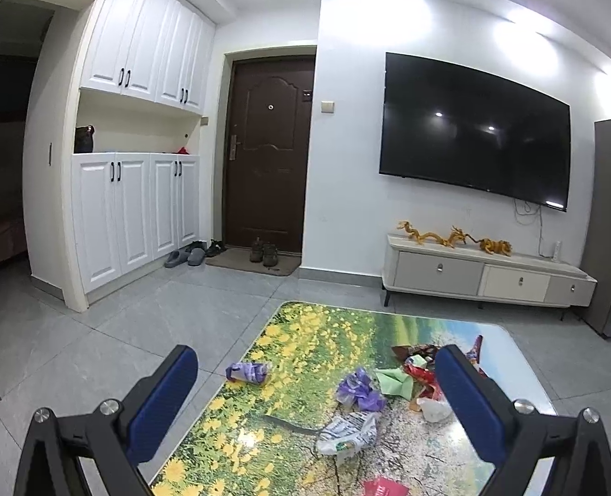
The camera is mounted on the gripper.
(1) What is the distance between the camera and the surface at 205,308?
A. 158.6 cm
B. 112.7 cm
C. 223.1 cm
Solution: A. 158.6 cm
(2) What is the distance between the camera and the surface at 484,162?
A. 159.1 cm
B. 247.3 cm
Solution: A. 159.1 cm
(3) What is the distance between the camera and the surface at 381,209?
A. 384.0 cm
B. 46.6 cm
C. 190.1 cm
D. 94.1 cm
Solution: C. 190.1 cm
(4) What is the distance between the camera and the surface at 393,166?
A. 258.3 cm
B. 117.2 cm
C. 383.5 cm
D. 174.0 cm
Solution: D. 174.0 cm
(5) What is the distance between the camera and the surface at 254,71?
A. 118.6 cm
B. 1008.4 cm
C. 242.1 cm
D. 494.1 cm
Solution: C. 242.1 cm
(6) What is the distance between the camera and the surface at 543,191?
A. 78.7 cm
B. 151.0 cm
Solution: B. 151.0 cm
